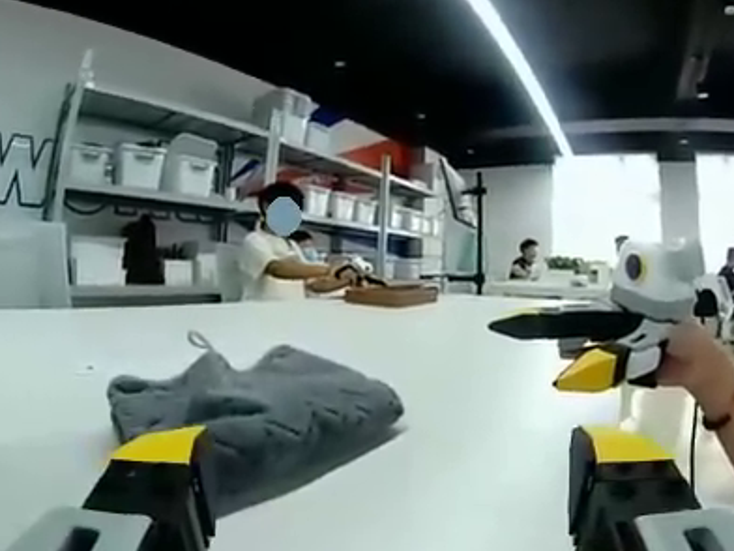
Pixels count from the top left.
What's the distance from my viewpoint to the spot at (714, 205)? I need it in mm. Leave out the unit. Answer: 3932
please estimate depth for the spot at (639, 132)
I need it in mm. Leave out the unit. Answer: 4275
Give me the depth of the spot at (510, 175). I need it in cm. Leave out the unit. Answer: 543.8
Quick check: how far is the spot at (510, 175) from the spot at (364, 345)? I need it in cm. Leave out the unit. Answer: 536.2
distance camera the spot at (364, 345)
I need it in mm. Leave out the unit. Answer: 776
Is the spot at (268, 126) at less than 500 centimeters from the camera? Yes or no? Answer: yes
